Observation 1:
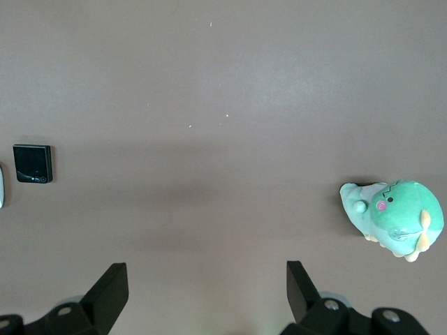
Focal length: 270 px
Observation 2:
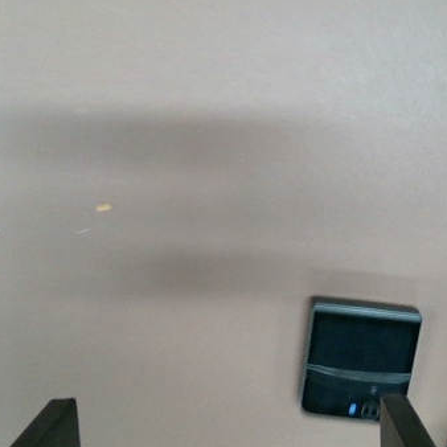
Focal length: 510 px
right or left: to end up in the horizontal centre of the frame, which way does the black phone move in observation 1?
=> right
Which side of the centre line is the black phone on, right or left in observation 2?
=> right
